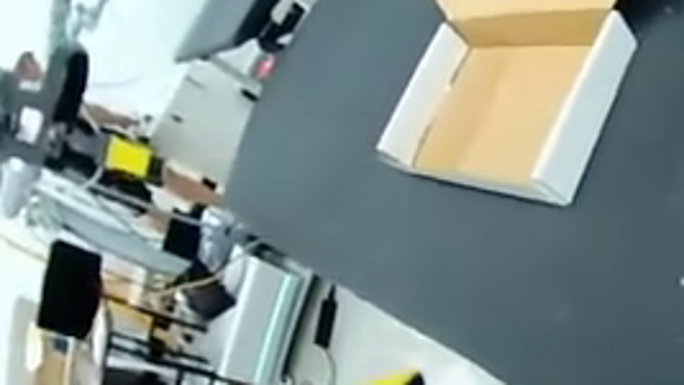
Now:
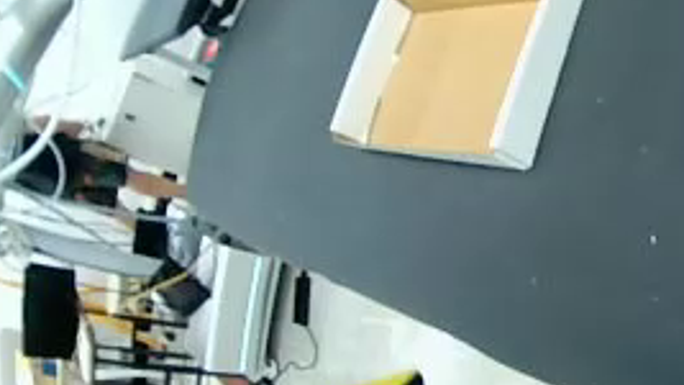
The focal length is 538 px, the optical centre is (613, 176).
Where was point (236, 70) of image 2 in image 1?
[289, 86]
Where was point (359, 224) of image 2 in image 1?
[395, 244]
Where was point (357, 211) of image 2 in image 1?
[394, 231]
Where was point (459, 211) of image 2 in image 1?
[495, 240]
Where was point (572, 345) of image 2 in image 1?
[592, 380]
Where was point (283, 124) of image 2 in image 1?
[330, 141]
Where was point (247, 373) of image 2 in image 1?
out of view
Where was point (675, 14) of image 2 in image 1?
out of view
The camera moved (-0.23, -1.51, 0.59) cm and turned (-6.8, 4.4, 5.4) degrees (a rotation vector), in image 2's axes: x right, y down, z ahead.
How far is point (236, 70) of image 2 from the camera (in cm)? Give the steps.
Match in image 1: (289, 86)
Lens distortion: too large to triangulate
Estimated depth: about 67.7 cm
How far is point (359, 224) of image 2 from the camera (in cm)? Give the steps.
Match in image 1: (395, 244)
Lens distortion: too large to triangulate
Estimated depth: about 43.6 cm
